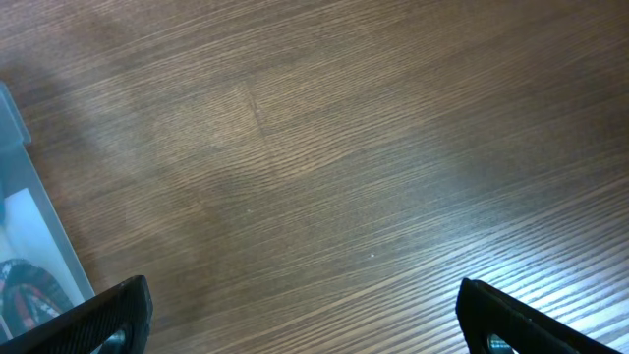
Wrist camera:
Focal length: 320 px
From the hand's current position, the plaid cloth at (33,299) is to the left.
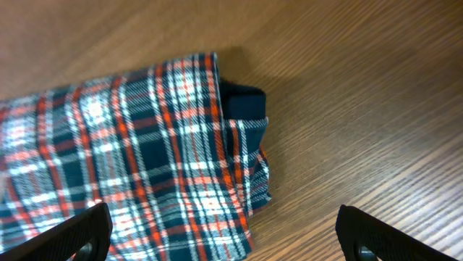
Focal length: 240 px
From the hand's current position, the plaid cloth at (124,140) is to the left.
